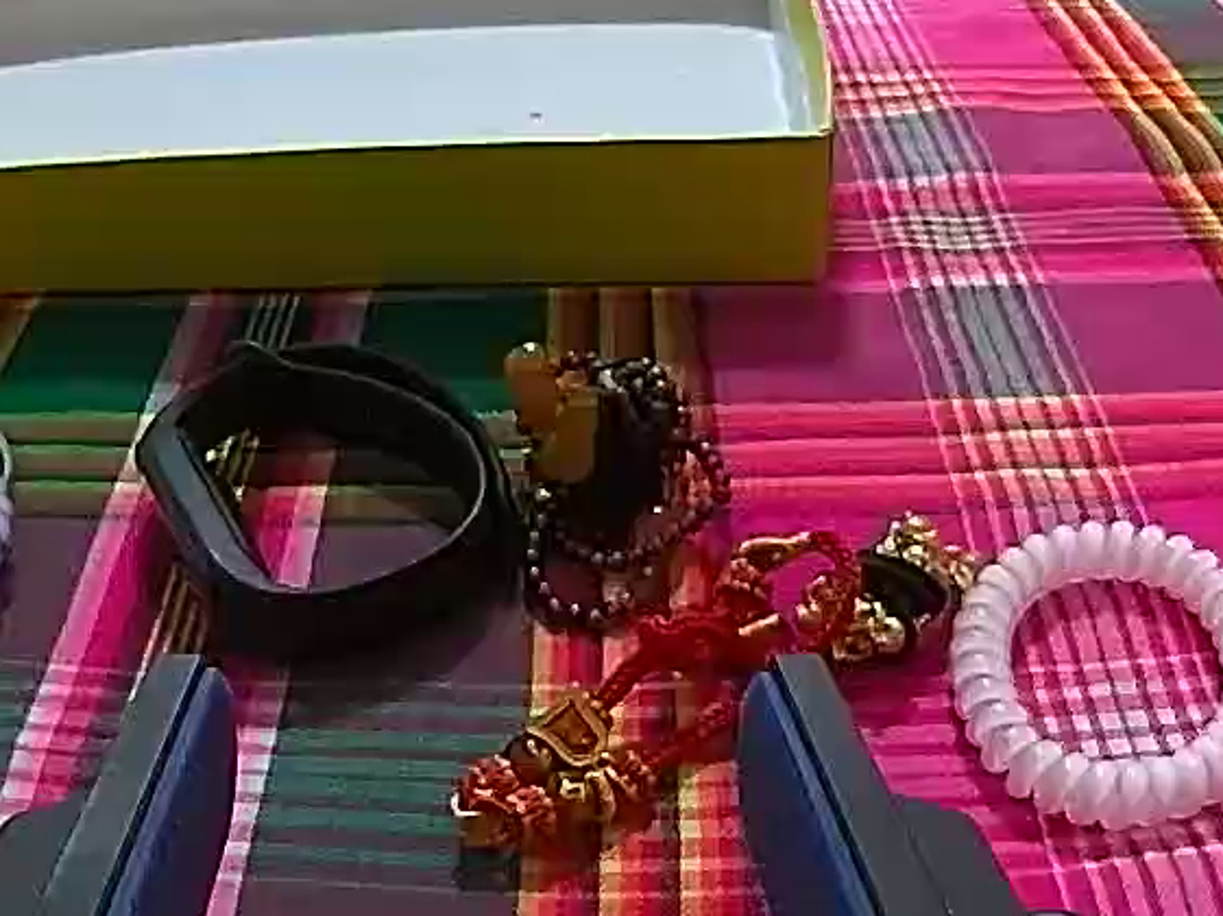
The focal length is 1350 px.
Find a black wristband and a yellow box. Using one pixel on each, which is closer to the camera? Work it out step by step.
Black wristband: pixel (286, 393), depth ~ 23.6 cm
Yellow box: pixel (515, 88), depth ~ 34.2 cm
Depths: 23.6 < 34.2
Closer to the camera: black wristband
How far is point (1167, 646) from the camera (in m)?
0.181
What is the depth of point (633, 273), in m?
0.268
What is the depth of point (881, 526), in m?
0.209
